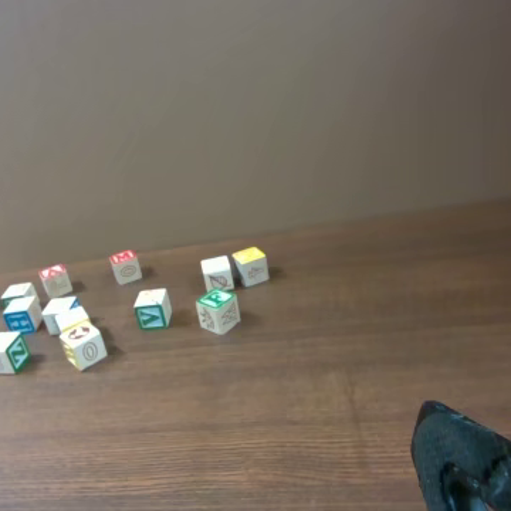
With the gripper held still, toward which side of the image should the green-faced cube at (154, 300) be moved to come in line with it? Answer in JSON.
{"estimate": "right"}
What sideways direction in this view does the football cube at (216, 305) need to be moved for it to be in line with the gripper? Answer in JSON.
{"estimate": "left"}
